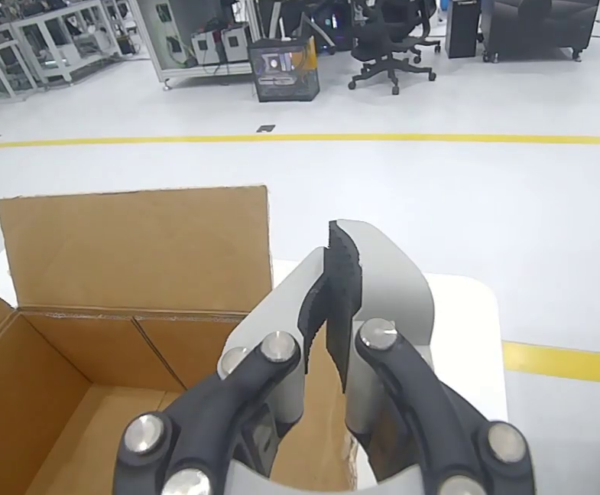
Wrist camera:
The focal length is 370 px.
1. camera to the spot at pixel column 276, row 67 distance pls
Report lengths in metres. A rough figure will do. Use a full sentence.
The distance between the lens and the spot at pixel column 276, row 67 is 2.80 metres.
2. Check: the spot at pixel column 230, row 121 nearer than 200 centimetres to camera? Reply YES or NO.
NO
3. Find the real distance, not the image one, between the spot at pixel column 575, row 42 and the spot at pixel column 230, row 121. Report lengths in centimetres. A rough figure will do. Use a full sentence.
Between the spot at pixel column 575, row 42 and the spot at pixel column 230, row 121, the distance is 283 centimetres.
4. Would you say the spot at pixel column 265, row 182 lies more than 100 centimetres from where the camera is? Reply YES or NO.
YES
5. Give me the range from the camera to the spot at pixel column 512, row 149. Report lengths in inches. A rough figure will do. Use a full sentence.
The spot at pixel column 512, row 149 appears at a camera distance of 76 inches.
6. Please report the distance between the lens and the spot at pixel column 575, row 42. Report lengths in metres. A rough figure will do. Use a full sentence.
The camera sees the spot at pixel column 575, row 42 at a depth of 2.67 metres.
